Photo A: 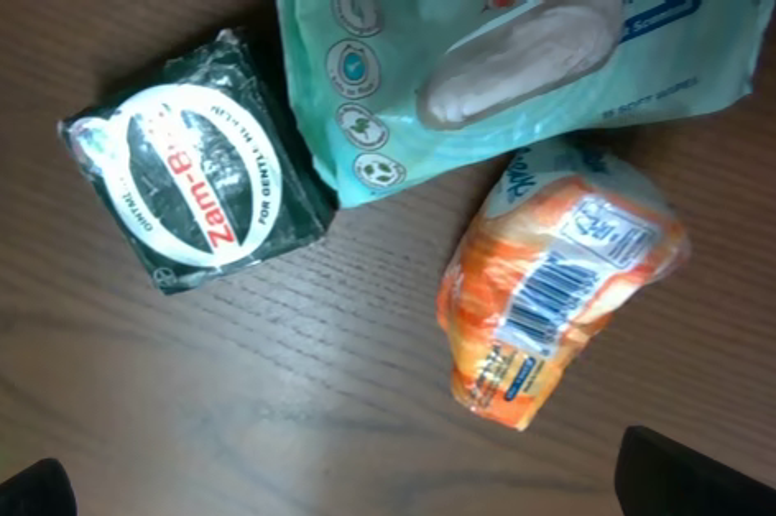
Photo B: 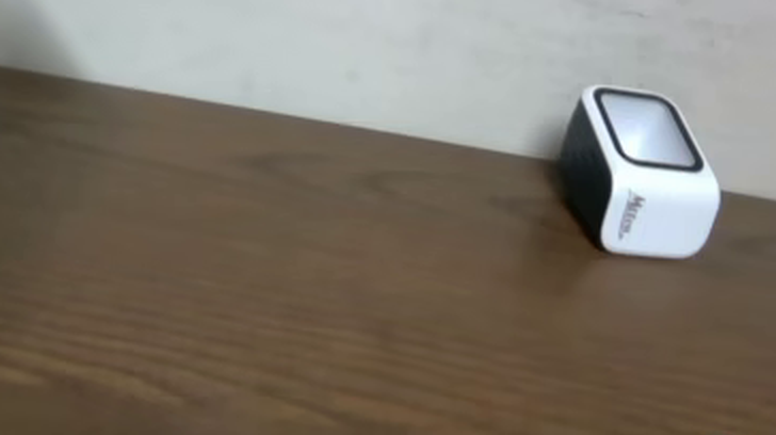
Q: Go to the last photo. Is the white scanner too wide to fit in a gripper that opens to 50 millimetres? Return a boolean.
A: True
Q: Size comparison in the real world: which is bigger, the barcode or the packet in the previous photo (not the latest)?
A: The packet.
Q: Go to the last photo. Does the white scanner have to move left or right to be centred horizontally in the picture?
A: Left.
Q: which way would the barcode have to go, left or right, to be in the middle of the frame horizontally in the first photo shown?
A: Left.
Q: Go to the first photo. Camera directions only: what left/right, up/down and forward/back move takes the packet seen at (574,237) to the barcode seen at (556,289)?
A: Left: 1 millimetre; down: 12 millimetres; forward: 7 millimetres.
